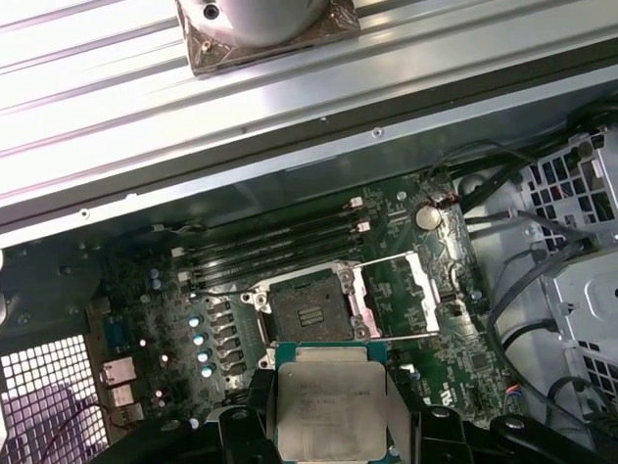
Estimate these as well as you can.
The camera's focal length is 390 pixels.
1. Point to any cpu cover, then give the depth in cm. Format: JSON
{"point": [398, 296], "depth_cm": 31.6}
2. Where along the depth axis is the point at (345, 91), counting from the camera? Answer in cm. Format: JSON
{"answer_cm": 34.3}
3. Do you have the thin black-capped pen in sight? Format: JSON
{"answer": false}
